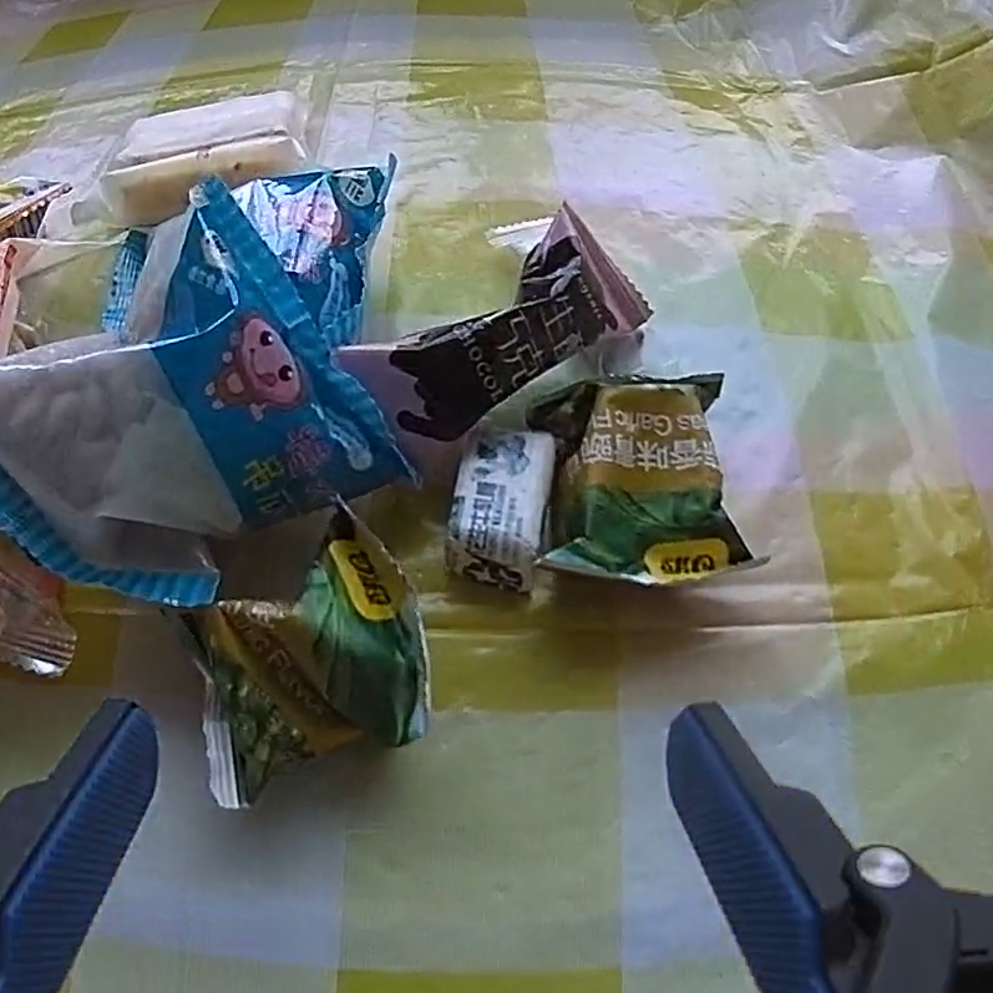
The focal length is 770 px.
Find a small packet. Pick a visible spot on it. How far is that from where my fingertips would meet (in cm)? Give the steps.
Where the fingertips would meet: at (419, 719), depth: about 12.9 cm
Small packet: at (322, 673), depth: about 13.3 cm
Ahead = object depth - fingertip depth = 13.3 - 12.9 = 0.4 cm
Right of the fingertips: about -1.7 cm
Down from the fingertips: about -0.7 cm
Distance = sqrt(ahead^2 + right^2 + down^2) = sqrt(0.4^2 + (-1.7)^2 + (-0.7)^2) = 1.9 cm
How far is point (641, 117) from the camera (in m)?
0.269
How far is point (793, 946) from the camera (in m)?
0.065
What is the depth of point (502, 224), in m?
0.234
